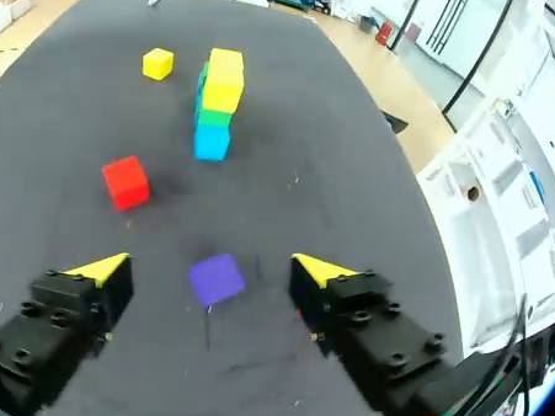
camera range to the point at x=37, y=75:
214 mm
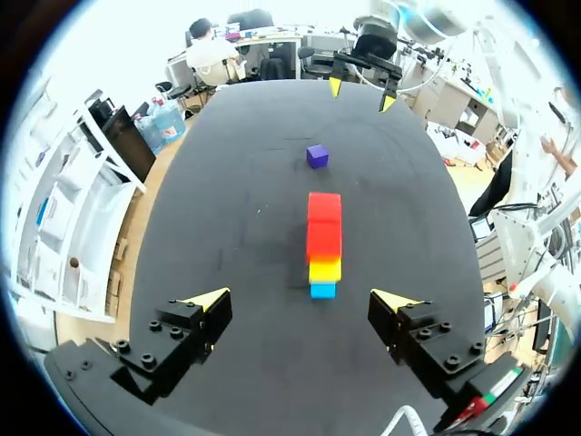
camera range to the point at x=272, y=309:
246 mm
